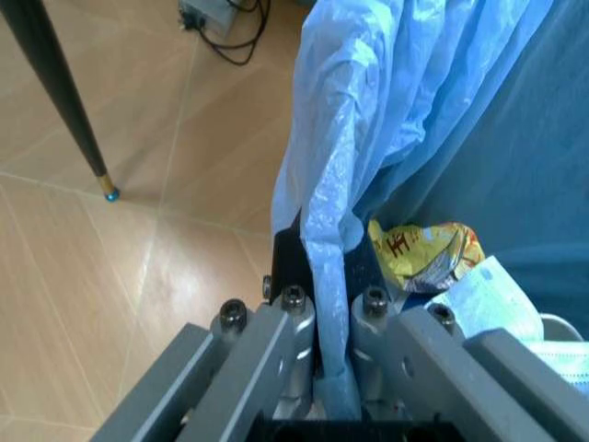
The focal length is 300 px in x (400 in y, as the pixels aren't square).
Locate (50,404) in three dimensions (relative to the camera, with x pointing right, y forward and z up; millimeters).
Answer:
(-536, 653, -300)

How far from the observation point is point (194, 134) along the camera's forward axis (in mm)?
843

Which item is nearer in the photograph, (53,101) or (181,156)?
(53,101)

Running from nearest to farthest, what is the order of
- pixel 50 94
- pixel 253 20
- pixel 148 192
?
pixel 50 94, pixel 148 192, pixel 253 20

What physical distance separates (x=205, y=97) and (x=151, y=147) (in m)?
0.188

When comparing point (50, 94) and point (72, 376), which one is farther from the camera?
point (72, 376)

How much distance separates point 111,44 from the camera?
857 mm

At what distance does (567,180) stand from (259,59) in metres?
0.872

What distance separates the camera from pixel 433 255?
228 millimetres

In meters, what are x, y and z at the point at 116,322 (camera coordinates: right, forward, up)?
(-0.424, 0.711, -0.179)

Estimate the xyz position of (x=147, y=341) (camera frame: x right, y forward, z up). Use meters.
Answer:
(-0.351, 0.714, -0.213)

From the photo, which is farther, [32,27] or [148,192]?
[148,192]

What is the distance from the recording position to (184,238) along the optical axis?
30.69 inches

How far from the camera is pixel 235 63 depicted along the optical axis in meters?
0.910

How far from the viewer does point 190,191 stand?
80.8 cm

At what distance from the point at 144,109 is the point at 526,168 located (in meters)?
0.877

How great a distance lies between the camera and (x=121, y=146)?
801mm

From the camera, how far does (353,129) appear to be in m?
0.101

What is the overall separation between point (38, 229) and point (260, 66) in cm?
67.2

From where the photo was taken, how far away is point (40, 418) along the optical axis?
64.5cm

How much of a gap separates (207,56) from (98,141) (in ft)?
1.156

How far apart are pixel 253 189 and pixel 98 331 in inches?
17.97

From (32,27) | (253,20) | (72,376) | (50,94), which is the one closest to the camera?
(32,27)
